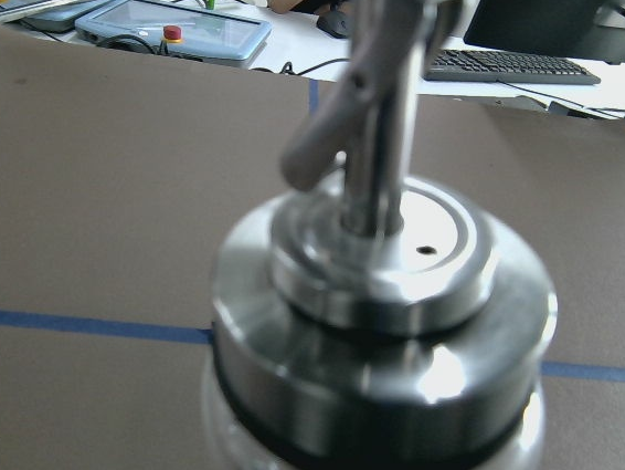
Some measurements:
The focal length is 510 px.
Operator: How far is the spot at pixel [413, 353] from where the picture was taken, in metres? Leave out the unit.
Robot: 0.121
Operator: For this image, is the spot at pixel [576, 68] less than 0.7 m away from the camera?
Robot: no
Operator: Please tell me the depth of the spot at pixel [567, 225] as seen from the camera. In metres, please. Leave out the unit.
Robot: 0.437
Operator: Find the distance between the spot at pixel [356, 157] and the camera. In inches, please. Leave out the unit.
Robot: 5.0
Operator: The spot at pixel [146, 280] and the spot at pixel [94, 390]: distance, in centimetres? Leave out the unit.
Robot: 7.7
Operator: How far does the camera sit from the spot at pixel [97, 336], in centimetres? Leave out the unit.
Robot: 26.6
